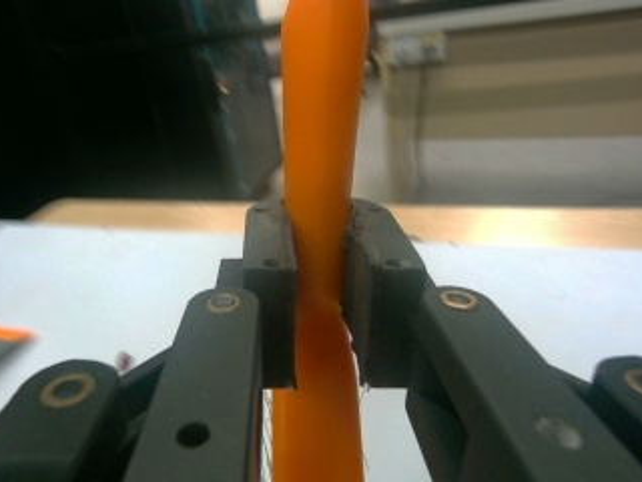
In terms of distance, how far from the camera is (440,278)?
0.364 metres

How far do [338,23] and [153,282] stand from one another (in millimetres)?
376

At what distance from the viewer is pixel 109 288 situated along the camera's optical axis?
411 mm

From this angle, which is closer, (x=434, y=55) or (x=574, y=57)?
(x=574, y=57)

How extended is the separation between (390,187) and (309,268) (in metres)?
1.622

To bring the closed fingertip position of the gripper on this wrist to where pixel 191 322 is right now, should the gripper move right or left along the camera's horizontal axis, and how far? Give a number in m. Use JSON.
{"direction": "left", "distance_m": 0.019}

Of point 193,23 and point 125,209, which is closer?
point 125,209

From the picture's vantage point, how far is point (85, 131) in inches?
56.18

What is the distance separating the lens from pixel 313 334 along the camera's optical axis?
0.098 meters

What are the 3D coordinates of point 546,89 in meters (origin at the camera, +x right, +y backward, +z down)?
(0.654, -1.326, -0.442)

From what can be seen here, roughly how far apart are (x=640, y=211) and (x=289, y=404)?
0.454m

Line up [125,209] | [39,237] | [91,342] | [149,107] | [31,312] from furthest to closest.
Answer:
[149,107] > [125,209] > [39,237] > [31,312] > [91,342]

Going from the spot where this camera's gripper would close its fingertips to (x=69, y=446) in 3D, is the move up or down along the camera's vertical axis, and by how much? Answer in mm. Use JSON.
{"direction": "down", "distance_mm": 16}

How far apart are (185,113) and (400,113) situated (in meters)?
0.723

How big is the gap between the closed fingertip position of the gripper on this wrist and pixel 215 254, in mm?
346

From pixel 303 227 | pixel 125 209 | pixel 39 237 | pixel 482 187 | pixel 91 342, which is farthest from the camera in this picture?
pixel 482 187

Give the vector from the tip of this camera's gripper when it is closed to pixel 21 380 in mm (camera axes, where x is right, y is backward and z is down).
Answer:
(-232, -206, 102)

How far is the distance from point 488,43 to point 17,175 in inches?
58.65

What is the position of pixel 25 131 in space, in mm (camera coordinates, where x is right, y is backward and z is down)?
(-944, -1307, -350)

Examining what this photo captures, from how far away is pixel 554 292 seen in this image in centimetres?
33.4

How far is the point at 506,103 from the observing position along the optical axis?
1.379 meters

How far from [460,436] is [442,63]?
1483mm

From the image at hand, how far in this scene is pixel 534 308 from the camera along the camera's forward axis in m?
0.323

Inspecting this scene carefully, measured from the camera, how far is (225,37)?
1324mm

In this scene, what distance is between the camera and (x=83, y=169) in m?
1.492

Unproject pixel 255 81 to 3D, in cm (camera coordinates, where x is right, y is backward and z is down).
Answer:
(-27.9, -183.9, -68.0)

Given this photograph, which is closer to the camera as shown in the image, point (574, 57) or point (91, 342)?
point (91, 342)
